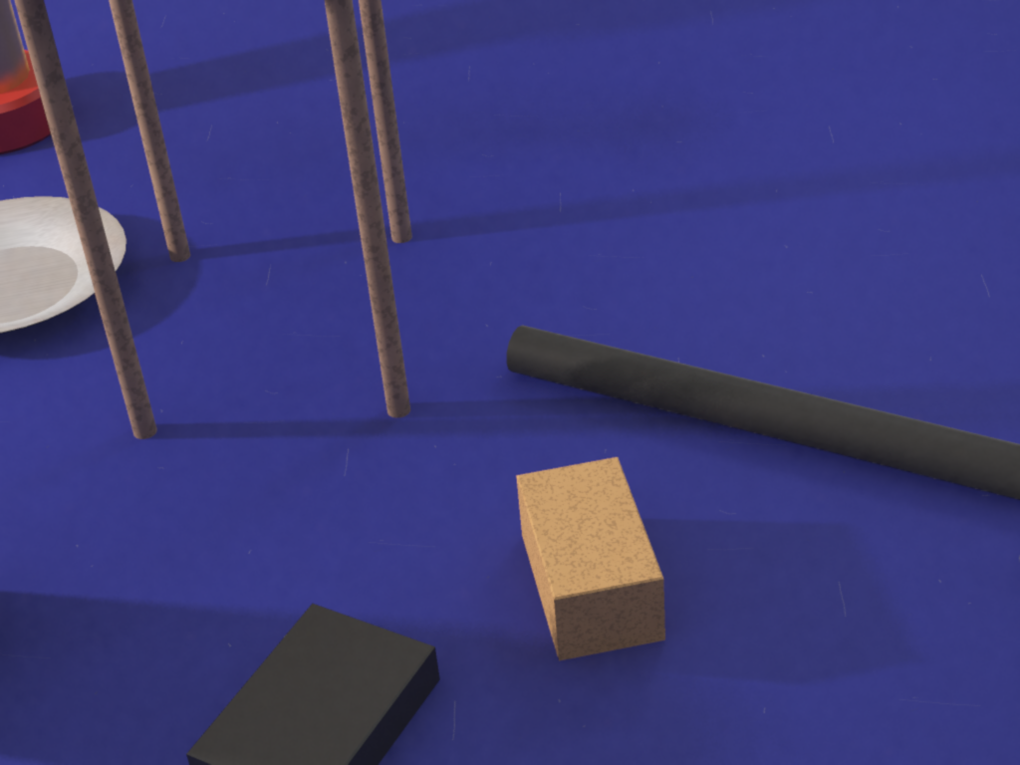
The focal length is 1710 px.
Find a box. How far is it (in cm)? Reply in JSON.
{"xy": [591, 559], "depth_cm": 72.7}
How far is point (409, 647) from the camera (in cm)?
71.7
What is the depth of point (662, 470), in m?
0.83
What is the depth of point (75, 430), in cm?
88.4
